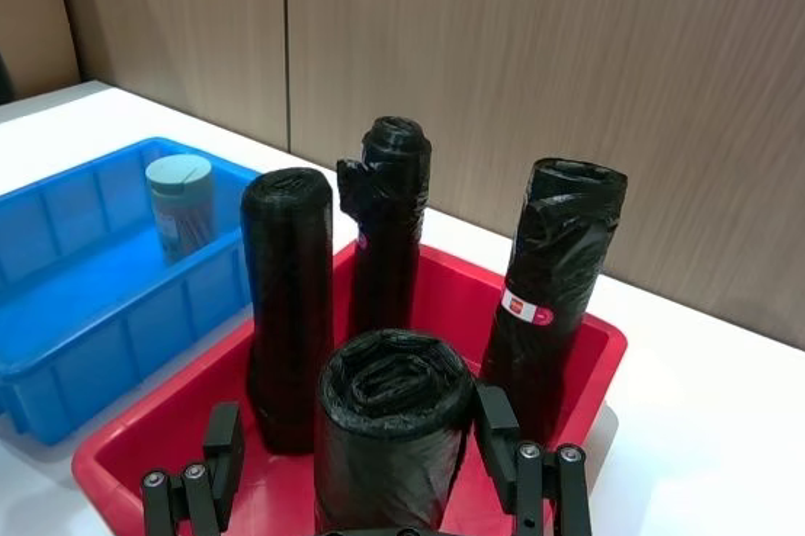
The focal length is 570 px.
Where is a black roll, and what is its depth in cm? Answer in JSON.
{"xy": [393, 423], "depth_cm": 15.1}
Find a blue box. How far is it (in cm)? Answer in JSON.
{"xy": [0, 278], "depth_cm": 42.6}
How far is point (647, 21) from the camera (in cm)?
38.7
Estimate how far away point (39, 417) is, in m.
0.309
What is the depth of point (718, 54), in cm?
37.0
